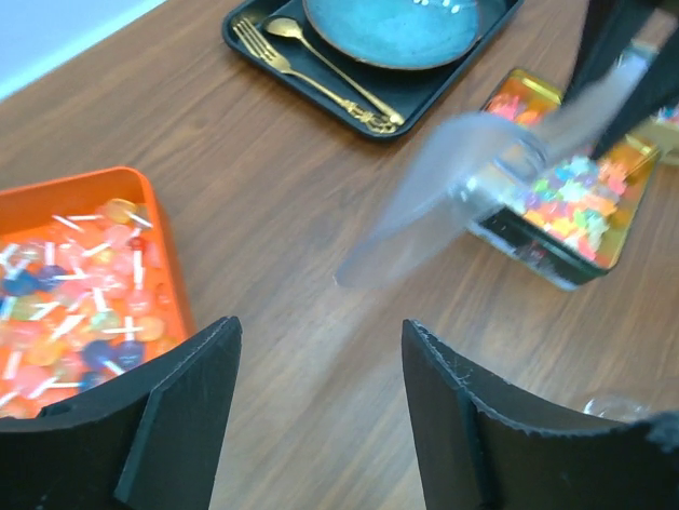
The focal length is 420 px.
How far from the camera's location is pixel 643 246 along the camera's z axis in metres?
0.424

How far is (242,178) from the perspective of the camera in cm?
40.6

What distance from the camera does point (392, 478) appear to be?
0.315 metres

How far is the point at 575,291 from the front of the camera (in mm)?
395

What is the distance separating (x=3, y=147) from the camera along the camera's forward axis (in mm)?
393

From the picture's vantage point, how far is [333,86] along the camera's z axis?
46.1cm

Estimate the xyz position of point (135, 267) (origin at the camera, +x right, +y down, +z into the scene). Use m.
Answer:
(-0.171, 0.010, 0.351)

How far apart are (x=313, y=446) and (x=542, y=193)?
0.322m

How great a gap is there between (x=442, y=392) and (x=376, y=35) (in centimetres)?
49.4

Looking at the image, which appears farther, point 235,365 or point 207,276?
point 207,276

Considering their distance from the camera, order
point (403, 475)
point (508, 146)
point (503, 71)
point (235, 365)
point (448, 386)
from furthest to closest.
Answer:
1. point (503, 71)
2. point (403, 475)
3. point (508, 146)
4. point (235, 365)
5. point (448, 386)

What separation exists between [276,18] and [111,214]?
29.6 cm

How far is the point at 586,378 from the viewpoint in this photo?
36.2cm

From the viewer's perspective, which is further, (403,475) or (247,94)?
(247,94)

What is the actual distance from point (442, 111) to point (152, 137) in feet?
1.005

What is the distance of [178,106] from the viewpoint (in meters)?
0.433

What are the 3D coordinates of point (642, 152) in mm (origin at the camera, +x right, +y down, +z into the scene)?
(310, -104, 423)

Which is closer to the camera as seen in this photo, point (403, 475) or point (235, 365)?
point (235, 365)

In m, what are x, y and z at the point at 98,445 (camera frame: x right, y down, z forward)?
(-0.035, 0.028, 0.061)

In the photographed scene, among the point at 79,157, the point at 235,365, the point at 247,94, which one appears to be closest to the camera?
the point at 235,365

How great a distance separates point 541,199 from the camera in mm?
418

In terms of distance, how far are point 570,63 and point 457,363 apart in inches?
22.34

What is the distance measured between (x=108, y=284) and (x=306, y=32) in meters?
0.343
